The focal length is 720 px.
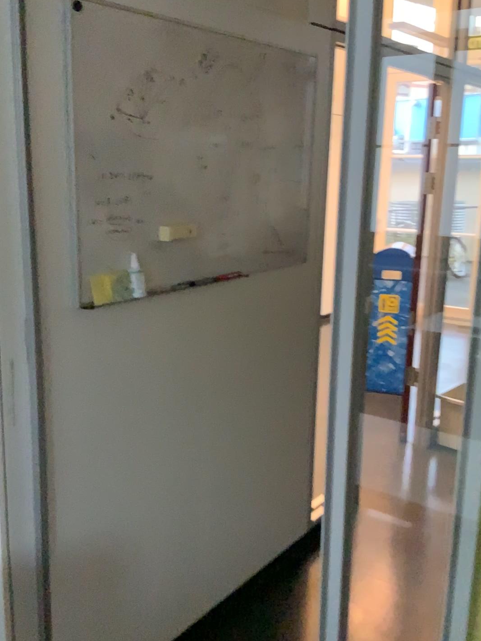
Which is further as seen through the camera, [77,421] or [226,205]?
[226,205]

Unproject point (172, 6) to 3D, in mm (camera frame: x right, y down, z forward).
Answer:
(-190, -875, 2008)

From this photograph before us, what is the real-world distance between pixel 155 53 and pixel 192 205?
0.44 metres

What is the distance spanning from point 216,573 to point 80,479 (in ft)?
2.92

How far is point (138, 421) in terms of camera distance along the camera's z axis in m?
2.14

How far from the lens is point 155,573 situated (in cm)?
232

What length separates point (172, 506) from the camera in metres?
2.35

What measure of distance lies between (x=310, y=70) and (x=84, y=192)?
4.02 feet

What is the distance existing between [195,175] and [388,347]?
2.77 metres

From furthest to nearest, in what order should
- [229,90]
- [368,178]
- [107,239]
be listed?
1. [229,90]
2. [107,239]
3. [368,178]

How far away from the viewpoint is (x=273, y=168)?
8.37 ft

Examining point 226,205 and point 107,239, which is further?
point 226,205

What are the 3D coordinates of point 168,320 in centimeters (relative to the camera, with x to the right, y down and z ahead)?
(-22, 0, 220)

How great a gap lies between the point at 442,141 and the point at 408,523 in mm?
2072

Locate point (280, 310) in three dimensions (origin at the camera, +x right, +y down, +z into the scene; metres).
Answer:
(0.15, -0.04, 2.75)

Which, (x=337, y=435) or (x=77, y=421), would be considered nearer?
(x=337, y=435)

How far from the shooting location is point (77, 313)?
186 cm

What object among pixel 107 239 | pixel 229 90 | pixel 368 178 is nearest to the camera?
pixel 368 178

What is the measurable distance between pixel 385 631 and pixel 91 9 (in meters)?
2.26

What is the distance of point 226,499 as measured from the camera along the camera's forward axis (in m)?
2.61

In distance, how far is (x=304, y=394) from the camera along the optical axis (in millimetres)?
3001

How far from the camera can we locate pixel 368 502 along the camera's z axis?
3.60 m

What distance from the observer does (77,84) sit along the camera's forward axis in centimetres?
174
